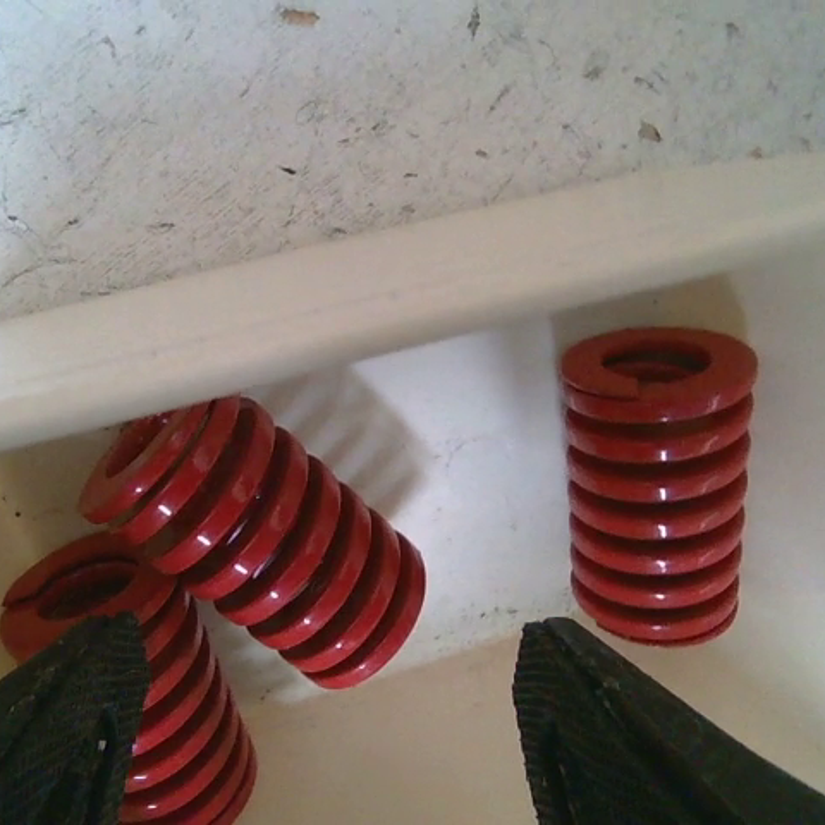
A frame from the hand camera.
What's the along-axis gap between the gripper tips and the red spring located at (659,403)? 2.1 cm.
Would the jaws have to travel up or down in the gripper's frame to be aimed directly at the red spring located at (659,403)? Up.
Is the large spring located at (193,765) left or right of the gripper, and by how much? Left: 2.4 cm.
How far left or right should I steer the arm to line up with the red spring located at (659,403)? Right: 4.9 cm.
